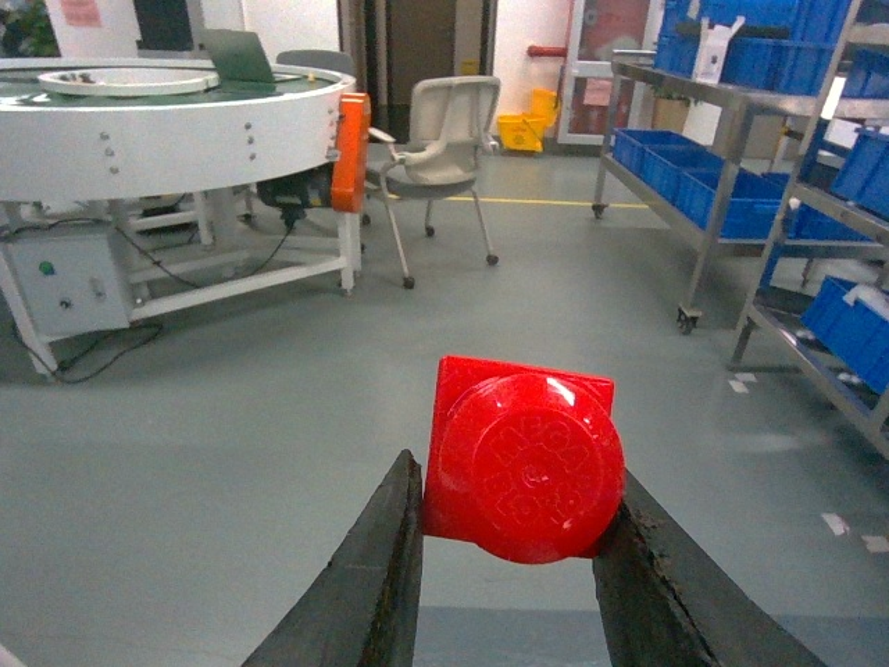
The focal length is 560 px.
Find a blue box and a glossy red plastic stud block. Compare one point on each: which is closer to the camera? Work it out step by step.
Blue box: pixel (853, 332), depth ≈ 158.4 cm
Glossy red plastic stud block: pixel (525, 455), depth ≈ 7.8 cm
Comparison: 7.8 < 158.4
Answer: glossy red plastic stud block
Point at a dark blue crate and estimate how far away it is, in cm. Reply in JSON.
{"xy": [863, 179], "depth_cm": 150.8}
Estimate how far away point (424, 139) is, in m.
2.272
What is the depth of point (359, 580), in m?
0.069
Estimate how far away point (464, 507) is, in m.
0.078
